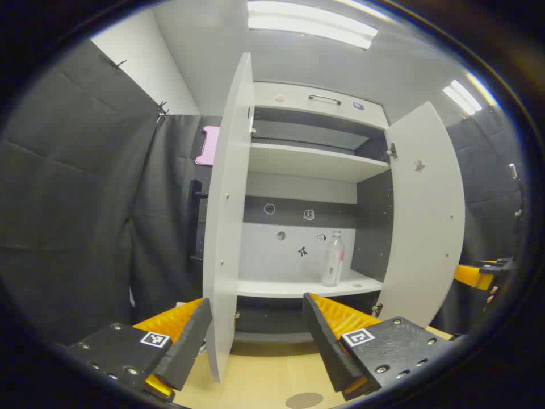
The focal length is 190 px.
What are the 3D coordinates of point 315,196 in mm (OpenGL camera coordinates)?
(193, 41, -785)

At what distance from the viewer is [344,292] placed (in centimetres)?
46.5

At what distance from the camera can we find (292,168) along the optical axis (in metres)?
0.697

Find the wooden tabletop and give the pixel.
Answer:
(263, 380)

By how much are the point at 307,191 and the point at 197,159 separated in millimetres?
673

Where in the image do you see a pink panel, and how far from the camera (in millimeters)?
[208, 144], 1017 millimeters

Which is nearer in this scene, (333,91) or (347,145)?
(333,91)

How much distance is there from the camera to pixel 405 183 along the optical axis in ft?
1.503

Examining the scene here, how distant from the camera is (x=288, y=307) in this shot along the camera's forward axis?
65.9 cm

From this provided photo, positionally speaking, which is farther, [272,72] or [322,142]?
[272,72]

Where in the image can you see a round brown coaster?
[304, 400]

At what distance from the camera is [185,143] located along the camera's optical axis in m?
0.980

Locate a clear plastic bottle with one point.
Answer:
(332,258)

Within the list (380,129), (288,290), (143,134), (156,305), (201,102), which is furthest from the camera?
(201,102)

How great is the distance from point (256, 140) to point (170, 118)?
76.7cm

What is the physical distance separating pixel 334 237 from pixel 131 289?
1.063 m

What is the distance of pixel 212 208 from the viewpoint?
0.647 feet

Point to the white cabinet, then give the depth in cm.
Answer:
[308, 162], 61.6 cm

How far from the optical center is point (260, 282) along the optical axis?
0.556 m

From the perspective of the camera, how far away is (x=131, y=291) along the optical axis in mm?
672

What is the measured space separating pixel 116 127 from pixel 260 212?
920 mm

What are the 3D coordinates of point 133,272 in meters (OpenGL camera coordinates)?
(-0.739, -0.424, -0.698)
